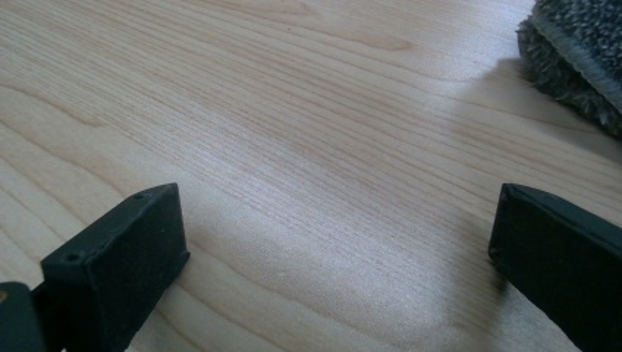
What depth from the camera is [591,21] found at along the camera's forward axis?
96mm

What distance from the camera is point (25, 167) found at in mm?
110

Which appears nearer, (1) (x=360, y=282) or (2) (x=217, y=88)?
(1) (x=360, y=282)

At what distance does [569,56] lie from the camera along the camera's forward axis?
10.2 centimetres

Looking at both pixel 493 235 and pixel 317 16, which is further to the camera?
pixel 317 16

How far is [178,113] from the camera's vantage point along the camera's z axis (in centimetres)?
12.0

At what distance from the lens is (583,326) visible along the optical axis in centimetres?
6.2

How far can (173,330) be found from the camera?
0.087 m

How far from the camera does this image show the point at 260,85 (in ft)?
0.414

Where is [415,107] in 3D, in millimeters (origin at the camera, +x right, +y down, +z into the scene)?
(40, -26, 121)

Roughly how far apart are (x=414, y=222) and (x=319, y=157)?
1.50 inches

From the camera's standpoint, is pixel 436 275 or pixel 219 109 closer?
pixel 436 275

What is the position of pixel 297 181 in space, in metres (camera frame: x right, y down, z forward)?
(-0.004, 0.002, 0.107)

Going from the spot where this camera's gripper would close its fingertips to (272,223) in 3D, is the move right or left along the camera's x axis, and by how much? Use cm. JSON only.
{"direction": "left", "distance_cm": 2.1}

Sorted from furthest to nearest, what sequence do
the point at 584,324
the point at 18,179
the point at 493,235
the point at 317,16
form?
the point at 317,16
the point at 18,179
the point at 493,235
the point at 584,324

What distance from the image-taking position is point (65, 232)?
0.099 meters

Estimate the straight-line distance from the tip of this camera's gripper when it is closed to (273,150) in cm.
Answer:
2.7

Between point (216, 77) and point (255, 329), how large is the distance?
9.5cm

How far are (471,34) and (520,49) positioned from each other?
0.022 metres

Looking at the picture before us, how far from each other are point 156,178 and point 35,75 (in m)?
0.076

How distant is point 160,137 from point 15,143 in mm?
52

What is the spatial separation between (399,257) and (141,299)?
0.069m

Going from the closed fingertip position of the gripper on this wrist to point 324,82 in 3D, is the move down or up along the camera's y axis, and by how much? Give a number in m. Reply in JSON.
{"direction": "up", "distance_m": 0.044}

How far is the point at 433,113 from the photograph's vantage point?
120mm

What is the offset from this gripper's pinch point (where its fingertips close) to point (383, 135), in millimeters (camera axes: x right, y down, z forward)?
(18, -21, 3)

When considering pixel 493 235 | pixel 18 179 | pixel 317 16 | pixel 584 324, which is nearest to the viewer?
pixel 584 324

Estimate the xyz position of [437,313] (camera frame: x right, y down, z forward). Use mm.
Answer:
(35, 38, 88)
